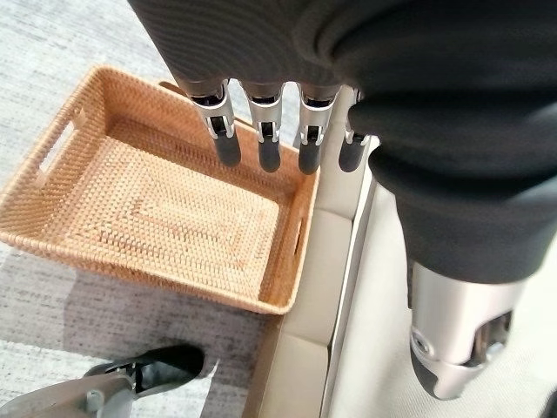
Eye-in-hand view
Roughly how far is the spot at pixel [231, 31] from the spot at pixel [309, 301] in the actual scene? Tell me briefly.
My estimate is 38.3 centimetres.
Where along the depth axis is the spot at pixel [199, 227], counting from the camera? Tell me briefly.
It's about 49.6 centimetres away.
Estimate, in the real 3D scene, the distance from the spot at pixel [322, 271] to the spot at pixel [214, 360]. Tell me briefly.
Somewhere around 30.1 centimetres.
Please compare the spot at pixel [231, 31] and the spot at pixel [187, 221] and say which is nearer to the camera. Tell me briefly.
The spot at pixel [231, 31].
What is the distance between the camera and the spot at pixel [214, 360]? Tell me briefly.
54.2 centimetres, roughly.
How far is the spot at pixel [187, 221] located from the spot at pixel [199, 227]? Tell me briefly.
Best guess: 2.4 centimetres.
